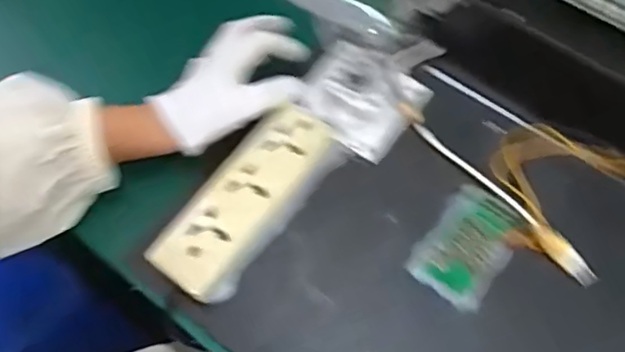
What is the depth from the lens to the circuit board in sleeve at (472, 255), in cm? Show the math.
Opposite edges: (500, 200), (436, 291)
Real size across the view: about 8.6 cm
Apparent size = sqrt((500 - 436)^2 + (291 - 200)^2) = 111 px
Focal length: about 590 px
Depth = focal length * real size / apparent size = 590 * 8.6 / 111 = 45.7 cm
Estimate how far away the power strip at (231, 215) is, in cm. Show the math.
Opposite edges: (319, 119), (178, 286)
Real size across the view: about 17.2 cm
Apparent size = sqrt((319 - 178)^2 + (286 - 119)^2) = 219 px
Depth = focal length * real size / apparent size = 590 * 17.2 / 219 = 46.3 cm
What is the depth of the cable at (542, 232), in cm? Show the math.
Opposite edges: (401, 107), (597, 277)
Real size across the view: about 20.8 cm
Apparent size = sqrt((597 - 401)^2 + (277 - 107)^2) = 259 px
Depth = focal length * real size / apparent size = 590 * 20.8 / 259 = 47.4 cm
